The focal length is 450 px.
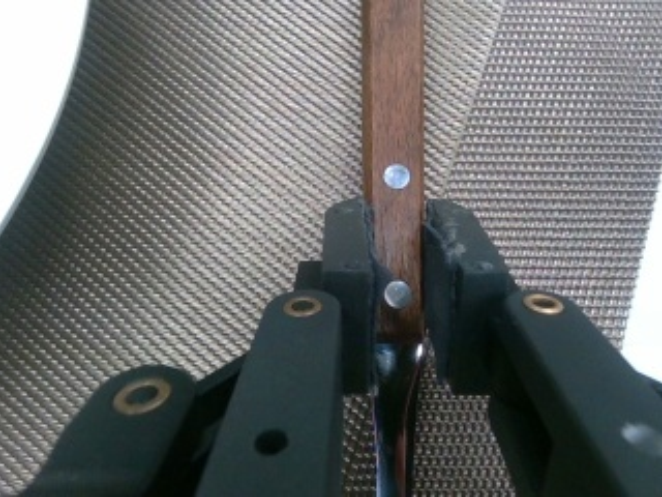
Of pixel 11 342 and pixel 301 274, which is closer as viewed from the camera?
pixel 301 274

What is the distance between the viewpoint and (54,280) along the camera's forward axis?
11.8cm

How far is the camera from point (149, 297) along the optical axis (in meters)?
0.115

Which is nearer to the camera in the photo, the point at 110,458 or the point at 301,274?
the point at 110,458

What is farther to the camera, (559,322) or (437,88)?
(437,88)

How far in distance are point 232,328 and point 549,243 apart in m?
0.082

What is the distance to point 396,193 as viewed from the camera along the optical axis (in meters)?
0.095

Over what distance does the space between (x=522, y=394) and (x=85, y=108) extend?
0.126 metres

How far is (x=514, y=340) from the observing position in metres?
0.067

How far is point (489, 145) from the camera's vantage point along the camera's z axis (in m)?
0.116

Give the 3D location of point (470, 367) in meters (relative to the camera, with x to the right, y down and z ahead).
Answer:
(0.025, 0.022, 0.080)

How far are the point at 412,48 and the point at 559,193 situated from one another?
0.053 meters

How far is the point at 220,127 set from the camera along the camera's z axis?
0.399 ft

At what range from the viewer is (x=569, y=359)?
0.192 ft

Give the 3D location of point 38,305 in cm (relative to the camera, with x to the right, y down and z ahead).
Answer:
(-7.3, 1.4, 11.7)

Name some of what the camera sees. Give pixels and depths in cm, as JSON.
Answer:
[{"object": "wooden handle", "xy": [392, 125], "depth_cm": 9.4}, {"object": "woven placemat", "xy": [185, 187], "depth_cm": 12.0}]

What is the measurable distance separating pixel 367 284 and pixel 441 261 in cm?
1.6

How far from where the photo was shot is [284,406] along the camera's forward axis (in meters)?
0.054
